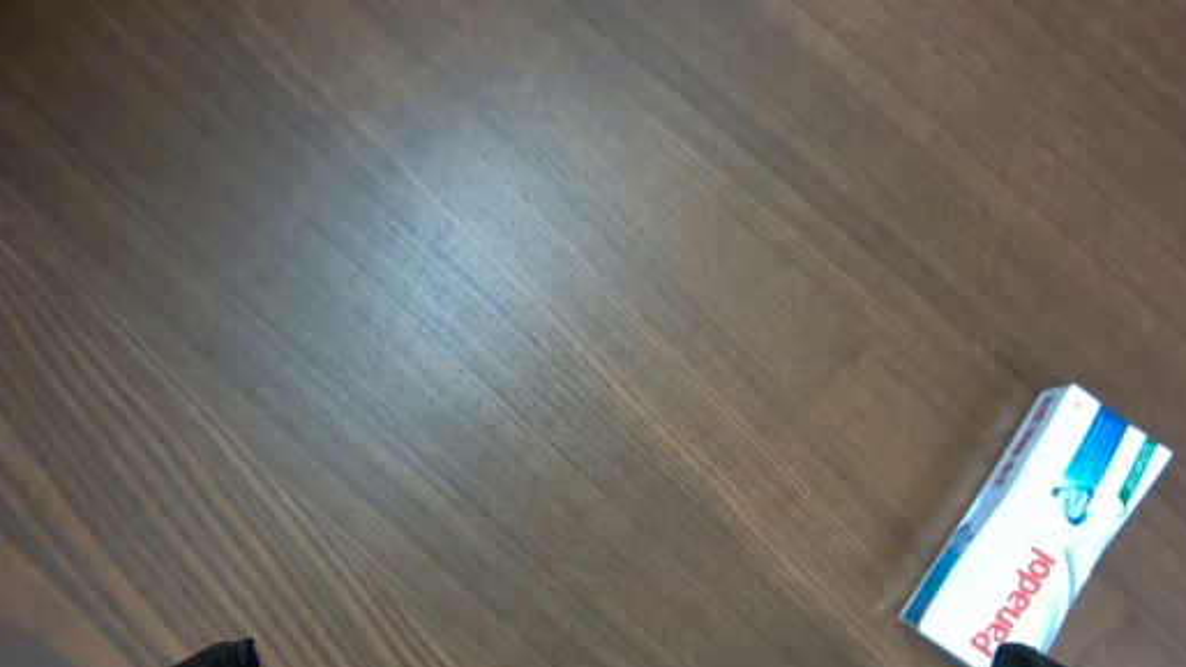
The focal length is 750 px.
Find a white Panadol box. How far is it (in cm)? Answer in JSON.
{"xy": [1078, 469], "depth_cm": 30.0}
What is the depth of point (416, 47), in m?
0.334
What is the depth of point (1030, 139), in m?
0.345
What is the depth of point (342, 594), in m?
0.307
